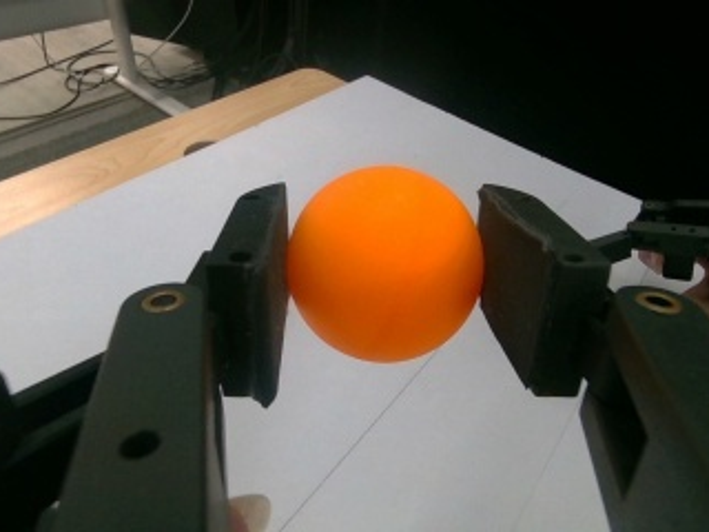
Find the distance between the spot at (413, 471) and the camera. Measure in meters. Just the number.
0.271
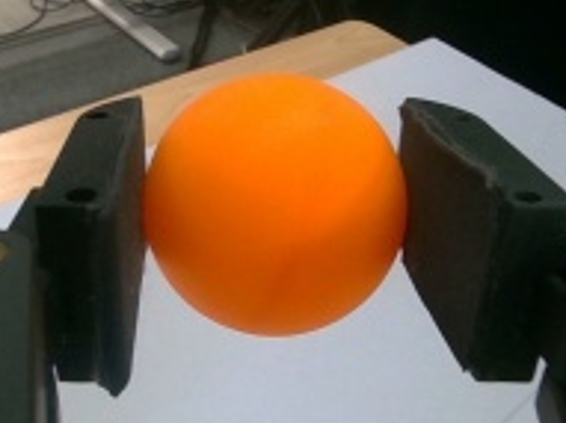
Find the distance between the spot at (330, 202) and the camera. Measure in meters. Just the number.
0.097
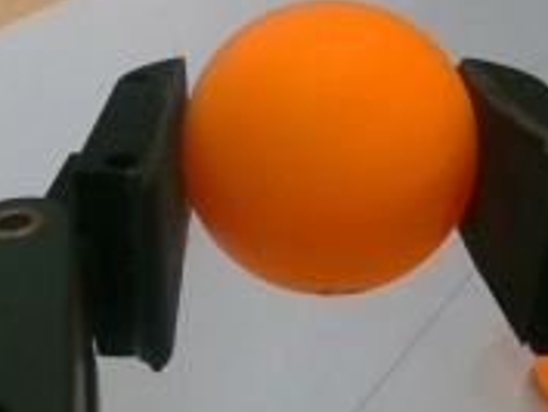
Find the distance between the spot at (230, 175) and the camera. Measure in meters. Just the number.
0.095
